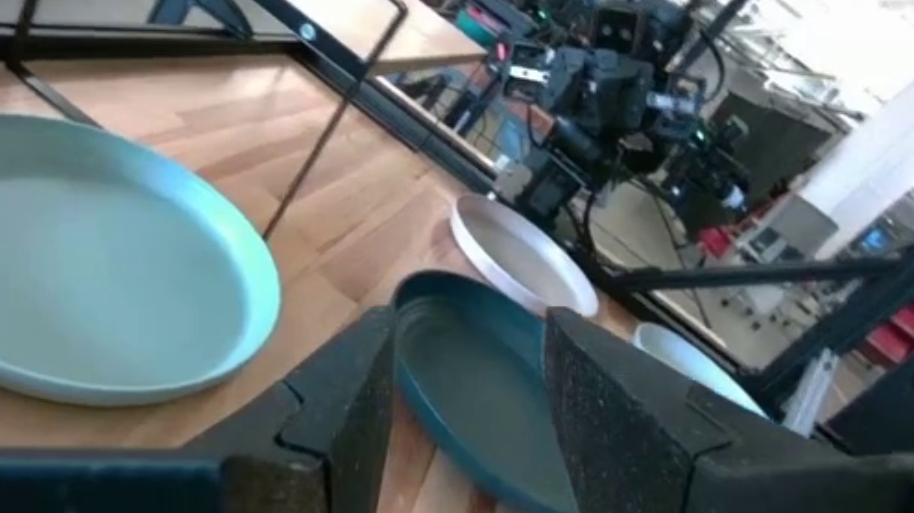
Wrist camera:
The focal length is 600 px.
What distance along the pointing axis separates the jaws from the grey-green plate @ (60,261)? In centimetres, please. Roughly is fine. Leave out the unit.
17
How far should the hand move laterally to line up with the grey-green plate @ (60,261)? In centimetres, please. Roughly is fine.
left 19
